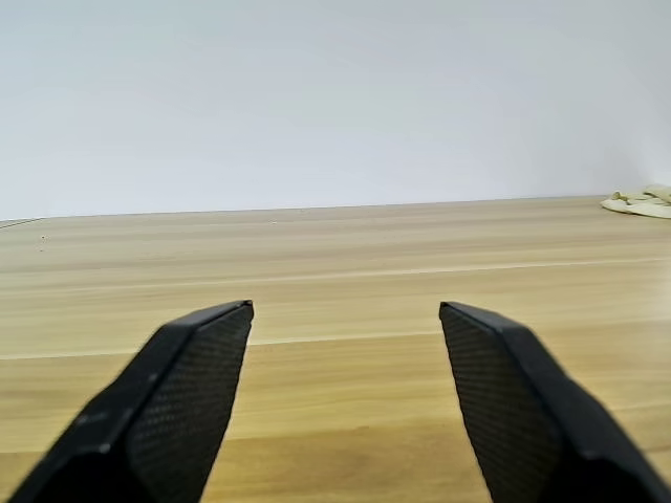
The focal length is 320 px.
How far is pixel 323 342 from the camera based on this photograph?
229 millimetres

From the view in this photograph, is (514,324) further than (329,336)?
No

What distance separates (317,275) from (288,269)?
1.42 inches

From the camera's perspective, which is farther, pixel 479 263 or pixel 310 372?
pixel 479 263

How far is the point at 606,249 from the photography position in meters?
0.383

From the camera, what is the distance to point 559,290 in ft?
0.954

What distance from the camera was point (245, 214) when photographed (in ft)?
1.868

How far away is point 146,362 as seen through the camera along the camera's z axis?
6.1 centimetres

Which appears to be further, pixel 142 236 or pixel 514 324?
pixel 142 236

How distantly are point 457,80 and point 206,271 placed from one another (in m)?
0.490

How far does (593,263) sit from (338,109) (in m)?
0.413

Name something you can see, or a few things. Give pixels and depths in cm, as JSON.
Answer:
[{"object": "pale cloth", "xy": [642, 202], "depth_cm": 53.1}]

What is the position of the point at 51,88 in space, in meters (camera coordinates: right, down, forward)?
(-0.432, -0.277, 0.467)

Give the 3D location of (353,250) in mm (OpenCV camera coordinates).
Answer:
(16, -28, 395)

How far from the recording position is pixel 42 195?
53.3 centimetres

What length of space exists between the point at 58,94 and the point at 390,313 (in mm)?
593

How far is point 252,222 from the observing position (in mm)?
522

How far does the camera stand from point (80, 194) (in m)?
0.539
